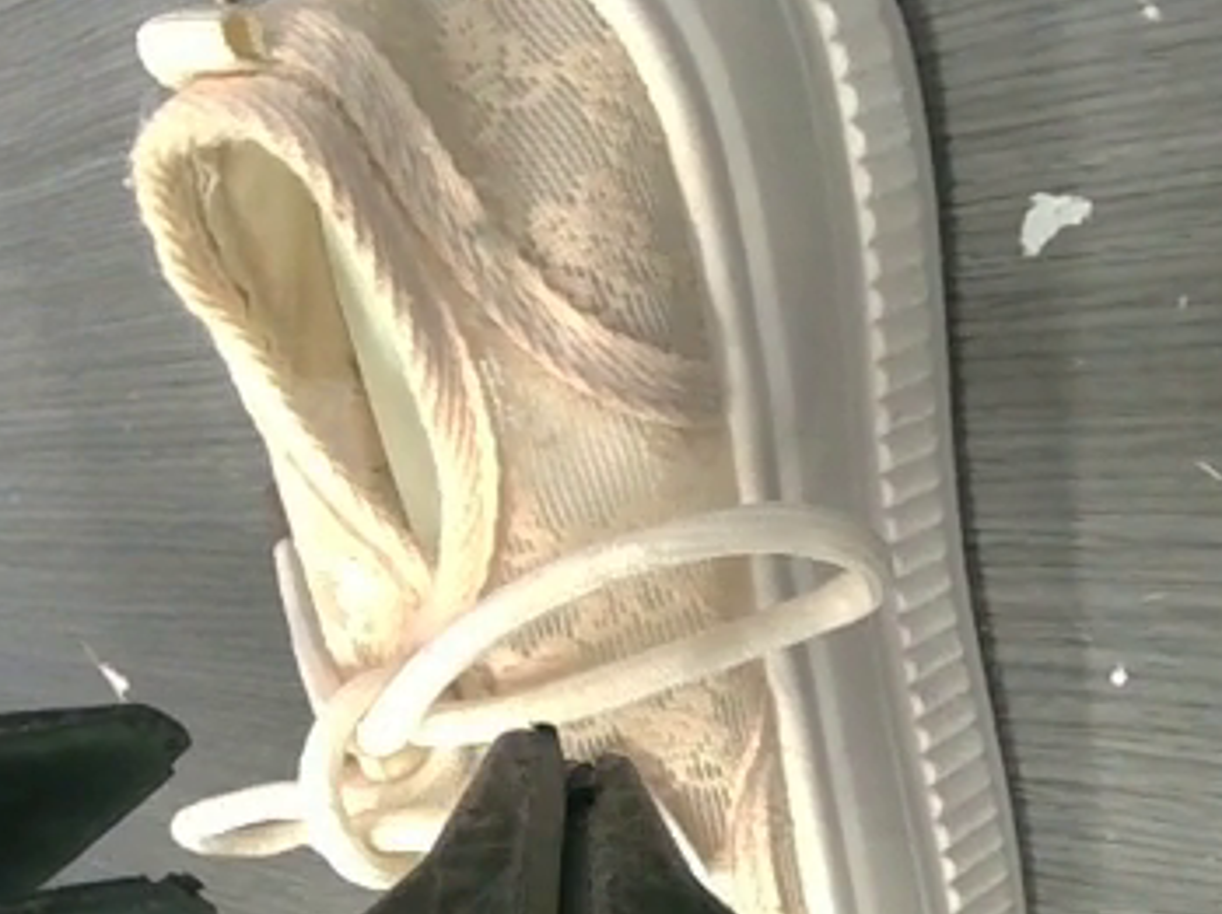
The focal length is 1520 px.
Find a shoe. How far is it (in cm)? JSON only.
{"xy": [526, 166], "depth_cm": 16.5}
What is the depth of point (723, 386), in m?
0.178
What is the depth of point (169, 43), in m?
0.155
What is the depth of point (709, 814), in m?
0.193
